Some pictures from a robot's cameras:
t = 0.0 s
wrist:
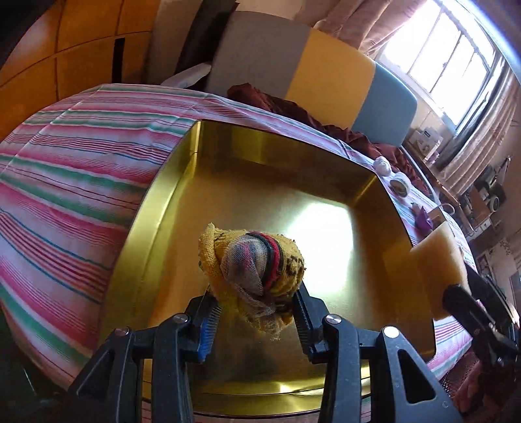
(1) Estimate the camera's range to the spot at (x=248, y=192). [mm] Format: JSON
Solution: {"value_mm": 236}
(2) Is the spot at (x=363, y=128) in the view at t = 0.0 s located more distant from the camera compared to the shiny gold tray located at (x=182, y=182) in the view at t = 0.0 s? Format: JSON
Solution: {"value": true}
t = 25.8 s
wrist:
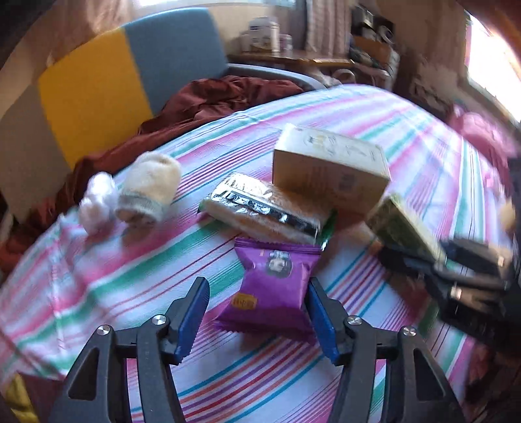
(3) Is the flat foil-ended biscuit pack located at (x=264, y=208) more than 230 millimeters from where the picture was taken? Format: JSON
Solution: {"value": false}
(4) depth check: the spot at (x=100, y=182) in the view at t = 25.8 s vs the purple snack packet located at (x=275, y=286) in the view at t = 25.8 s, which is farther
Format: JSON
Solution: {"value": "spot at (x=100, y=182) in the view at t = 25.8 s"}
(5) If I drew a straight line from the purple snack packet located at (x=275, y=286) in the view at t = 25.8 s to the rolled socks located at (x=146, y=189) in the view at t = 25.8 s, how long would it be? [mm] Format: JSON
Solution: {"value_mm": 133}
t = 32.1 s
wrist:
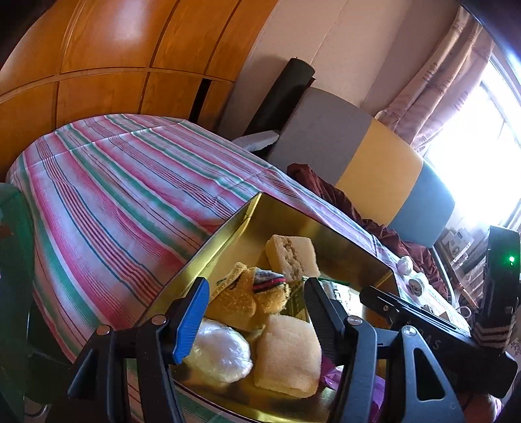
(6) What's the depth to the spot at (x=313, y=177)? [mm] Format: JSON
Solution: {"value_mm": 596}
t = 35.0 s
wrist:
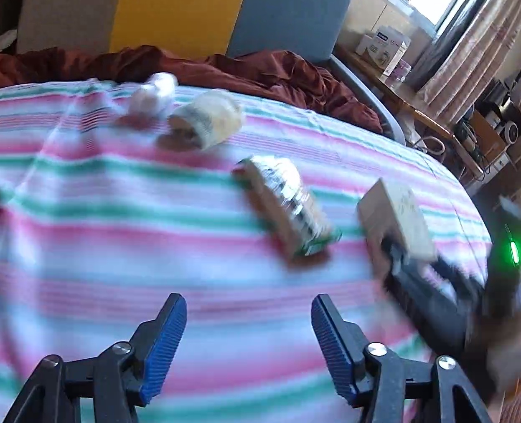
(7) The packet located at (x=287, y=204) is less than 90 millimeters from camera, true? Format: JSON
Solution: {"value": false}
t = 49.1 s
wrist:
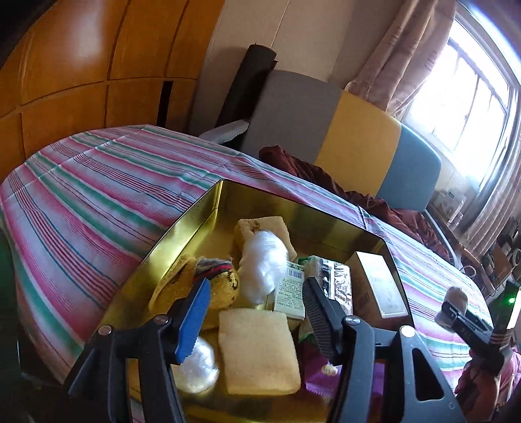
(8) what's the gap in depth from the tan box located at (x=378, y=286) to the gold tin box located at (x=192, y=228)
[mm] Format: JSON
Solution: {"value_mm": 46}
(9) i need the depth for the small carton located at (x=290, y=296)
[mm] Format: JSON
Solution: {"value_mm": 176}
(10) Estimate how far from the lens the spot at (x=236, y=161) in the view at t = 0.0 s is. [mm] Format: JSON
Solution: {"value_mm": 264}
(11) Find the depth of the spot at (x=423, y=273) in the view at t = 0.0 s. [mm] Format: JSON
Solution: {"value_mm": 161}
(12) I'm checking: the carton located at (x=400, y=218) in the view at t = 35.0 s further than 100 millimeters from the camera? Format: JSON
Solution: {"value": true}
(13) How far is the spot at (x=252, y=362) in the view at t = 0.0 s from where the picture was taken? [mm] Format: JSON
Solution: {"value_mm": 131}
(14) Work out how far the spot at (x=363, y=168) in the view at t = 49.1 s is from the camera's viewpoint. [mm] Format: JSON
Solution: {"value_mm": 886}
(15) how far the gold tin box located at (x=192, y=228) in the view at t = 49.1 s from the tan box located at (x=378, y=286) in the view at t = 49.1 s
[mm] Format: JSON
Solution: {"value_mm": 230}
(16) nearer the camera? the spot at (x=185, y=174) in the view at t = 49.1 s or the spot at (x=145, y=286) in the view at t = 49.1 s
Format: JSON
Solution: {"value": "spot at (x=145, y=286) in the view at t = 49.1 s"}
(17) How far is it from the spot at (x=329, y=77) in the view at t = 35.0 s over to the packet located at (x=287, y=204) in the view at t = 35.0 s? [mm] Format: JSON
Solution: {"value_mm": 549}
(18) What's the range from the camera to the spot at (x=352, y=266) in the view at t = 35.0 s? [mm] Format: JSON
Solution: {"value_mm": 231}
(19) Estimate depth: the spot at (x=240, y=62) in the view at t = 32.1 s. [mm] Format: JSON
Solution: {"value_mm": 986}
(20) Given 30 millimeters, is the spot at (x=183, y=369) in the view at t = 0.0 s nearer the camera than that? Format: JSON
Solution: {"value": false}
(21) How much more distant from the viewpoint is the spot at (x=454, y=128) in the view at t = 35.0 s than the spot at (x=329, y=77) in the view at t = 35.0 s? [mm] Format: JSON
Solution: {"value_mm": 682}
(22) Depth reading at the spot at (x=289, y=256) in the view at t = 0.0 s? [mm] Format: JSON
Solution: {"value_mm": 98}
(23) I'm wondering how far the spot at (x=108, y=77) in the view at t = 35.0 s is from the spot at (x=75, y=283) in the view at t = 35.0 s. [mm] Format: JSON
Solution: {"value_mm": 299}
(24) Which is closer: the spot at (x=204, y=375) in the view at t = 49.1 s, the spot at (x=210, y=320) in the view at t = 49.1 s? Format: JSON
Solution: {"value": "spot at (x=204, y=375) in the view at t = 49.1 s"}
